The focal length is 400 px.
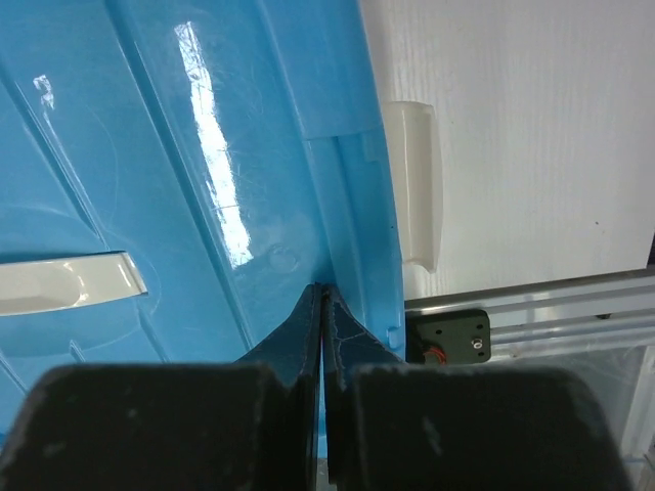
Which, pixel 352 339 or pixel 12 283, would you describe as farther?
pixel 12 283

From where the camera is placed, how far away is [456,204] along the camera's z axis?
1.095 feet

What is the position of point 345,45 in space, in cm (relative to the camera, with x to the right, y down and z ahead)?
(0.5, -5.6, 11.0)

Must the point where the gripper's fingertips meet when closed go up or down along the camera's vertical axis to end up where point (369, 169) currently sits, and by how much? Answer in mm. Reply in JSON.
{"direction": "up", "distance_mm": 41}

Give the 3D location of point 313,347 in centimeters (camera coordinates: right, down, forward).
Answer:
(-0.3, 2.2, 8.9)

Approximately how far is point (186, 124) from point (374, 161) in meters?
0.067

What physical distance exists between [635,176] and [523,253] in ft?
0.331

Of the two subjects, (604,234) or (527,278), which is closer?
(604,234)

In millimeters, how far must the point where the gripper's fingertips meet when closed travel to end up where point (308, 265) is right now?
12

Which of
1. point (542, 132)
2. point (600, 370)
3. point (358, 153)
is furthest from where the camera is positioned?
point (600, 370)

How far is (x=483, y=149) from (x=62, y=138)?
273 mm

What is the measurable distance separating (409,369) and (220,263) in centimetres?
13.5

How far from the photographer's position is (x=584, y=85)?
276 millimetres

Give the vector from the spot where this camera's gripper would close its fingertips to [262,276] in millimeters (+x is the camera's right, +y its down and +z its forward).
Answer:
(-24, -5, 10)

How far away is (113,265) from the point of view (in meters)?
0.163

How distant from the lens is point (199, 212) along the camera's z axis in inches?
5.99

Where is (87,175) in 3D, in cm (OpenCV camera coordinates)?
(-9.0, -2.7, 14.8)

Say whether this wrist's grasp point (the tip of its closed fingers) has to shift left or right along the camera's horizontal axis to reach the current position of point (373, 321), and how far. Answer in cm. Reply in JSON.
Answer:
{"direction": "right", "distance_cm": 1.9}

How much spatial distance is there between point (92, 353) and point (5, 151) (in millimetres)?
94

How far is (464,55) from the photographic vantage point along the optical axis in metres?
0.271

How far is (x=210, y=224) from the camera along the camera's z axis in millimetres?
154

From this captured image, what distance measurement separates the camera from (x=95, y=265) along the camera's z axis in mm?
164

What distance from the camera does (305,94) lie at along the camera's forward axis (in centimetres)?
11.7

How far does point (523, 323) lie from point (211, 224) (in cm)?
35.8

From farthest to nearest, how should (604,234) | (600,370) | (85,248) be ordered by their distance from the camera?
(600,370), (604,234), (85,248)

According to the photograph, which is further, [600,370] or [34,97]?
[600,370]

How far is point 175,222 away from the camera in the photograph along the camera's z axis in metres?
0.154
